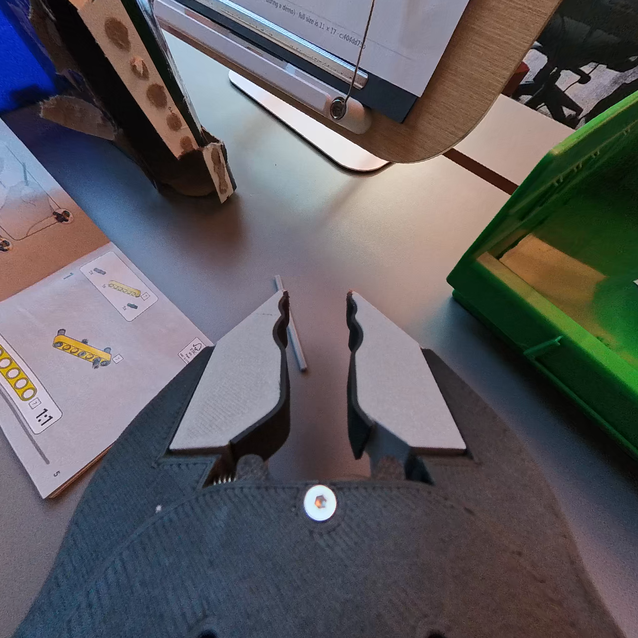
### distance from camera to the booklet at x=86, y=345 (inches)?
From the viewpoint of this photo, the booklet at x=86, y=345 is 6.3 inches away.

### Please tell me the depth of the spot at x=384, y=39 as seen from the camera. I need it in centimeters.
From where the picture was taken, the spot at x=384, y=39 is about 15.9 centimeters away.

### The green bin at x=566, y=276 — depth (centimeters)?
The estimated depth of the green bin at x=566, y=276 from the camera is 21.6 centimeters.

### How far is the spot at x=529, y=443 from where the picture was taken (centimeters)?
The spot at x=529, y=443 lies at roughly 15.8 centimeters from the camera.

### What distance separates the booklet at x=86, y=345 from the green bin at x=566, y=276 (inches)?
As the crow flies, the booklet at x=86, y=345 to the green bin at x=566, y=276 is 13.7 inches.

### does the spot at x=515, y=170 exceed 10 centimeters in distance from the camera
yes

